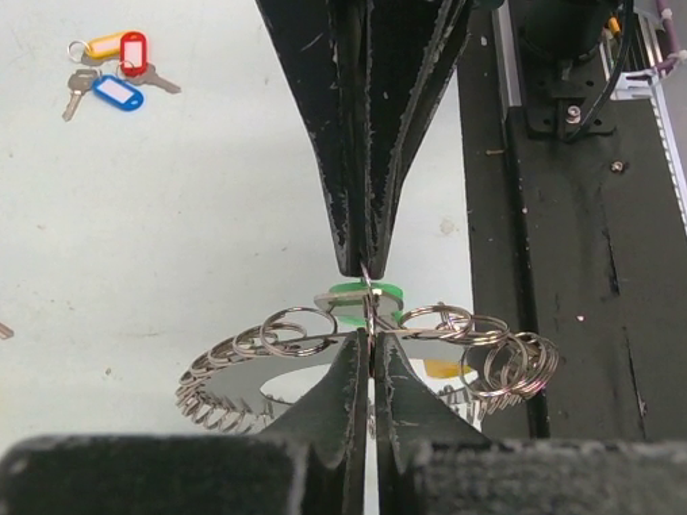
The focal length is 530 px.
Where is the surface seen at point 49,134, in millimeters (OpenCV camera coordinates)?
(-242, -101, 455)

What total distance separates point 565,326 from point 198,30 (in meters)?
0.409

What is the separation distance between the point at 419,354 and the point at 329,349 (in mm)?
29

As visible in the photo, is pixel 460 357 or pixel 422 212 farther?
pixel 422 212

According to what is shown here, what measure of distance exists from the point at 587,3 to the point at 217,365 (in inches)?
15.06

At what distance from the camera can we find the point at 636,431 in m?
0.319

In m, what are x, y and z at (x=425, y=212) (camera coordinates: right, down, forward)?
(0.063, -0.034, 0.405)

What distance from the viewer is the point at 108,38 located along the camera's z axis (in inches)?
19.41

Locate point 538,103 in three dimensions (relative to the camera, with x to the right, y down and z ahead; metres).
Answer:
(0.160, -0.126, 0.428)

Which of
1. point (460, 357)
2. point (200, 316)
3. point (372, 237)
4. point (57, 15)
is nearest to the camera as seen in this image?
point (372, 237)

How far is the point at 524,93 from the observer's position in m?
0.435

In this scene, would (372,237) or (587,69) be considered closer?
(372,237)

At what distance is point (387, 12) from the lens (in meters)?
0.102

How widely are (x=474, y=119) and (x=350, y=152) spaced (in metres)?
0.355

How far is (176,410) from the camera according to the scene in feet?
1.140

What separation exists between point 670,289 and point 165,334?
356 mm

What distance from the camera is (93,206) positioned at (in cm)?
42.1

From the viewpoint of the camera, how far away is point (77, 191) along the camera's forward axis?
1.405 feet

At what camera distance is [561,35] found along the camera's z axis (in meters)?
0.418

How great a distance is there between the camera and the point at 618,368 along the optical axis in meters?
0.337

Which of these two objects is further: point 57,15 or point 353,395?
point 57,15

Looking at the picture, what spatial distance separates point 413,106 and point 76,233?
367mm

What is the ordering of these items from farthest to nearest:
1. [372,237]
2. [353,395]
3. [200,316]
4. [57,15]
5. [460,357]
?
[57,15] → [200,316] → [460,357] → [372,237] → [353,395]
